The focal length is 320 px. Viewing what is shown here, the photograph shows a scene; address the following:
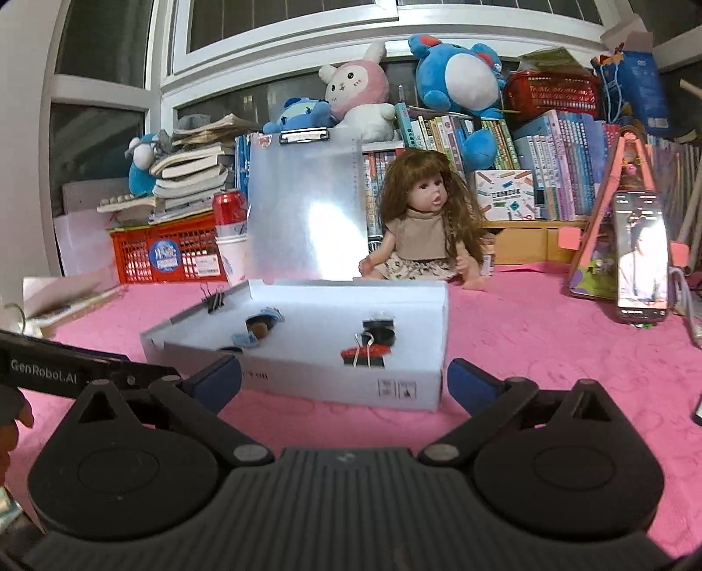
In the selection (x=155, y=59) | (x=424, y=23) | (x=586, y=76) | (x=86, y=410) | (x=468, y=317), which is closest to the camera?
(x=86, y=410)

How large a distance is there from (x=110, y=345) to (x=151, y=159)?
0.515 metres

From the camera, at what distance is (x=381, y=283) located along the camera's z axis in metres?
0.441

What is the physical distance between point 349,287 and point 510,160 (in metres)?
0.439

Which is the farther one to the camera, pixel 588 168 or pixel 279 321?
pixel 588 168

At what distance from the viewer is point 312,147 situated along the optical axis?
601 mm

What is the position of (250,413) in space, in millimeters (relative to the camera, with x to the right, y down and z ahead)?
(-74, 103, 229)

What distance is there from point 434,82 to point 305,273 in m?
0.465

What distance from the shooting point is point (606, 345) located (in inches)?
10.11

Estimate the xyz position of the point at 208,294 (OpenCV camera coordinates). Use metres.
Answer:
(-0.258, 0.029, 0.571)

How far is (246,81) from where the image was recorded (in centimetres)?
77.2

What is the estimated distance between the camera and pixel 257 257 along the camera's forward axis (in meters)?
0.583

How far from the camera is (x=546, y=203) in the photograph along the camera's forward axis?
539 mm

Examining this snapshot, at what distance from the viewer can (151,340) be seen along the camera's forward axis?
287mm

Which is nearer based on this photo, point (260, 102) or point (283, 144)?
point (283, 144)

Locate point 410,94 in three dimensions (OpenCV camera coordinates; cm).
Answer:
(15.2, -44.3, 68.7)

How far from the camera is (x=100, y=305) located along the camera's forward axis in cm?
52.9

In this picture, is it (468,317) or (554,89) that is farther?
(554,89)

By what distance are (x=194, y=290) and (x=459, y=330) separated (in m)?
0.501

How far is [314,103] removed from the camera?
0.647 metres

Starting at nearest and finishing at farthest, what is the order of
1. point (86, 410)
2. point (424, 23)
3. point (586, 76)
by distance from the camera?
1. point (86, 410)
2. point (586, 76)
3. point (424, 23)

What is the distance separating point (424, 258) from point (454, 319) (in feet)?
0.569

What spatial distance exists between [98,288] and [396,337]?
2.155 feet
